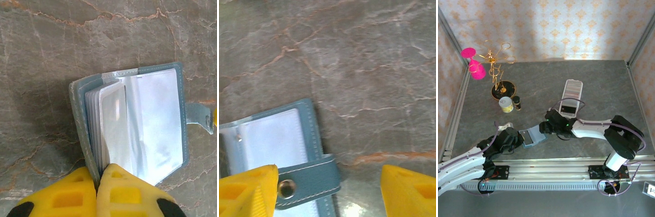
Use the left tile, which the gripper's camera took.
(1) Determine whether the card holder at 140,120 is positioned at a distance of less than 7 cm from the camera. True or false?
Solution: false
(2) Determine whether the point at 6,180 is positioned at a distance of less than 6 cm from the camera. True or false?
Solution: false
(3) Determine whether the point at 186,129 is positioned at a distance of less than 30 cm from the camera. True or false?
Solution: true
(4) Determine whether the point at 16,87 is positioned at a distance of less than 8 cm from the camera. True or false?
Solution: false
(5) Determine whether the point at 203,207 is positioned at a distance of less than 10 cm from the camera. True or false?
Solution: false
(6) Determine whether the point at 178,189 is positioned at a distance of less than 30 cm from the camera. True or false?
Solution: true
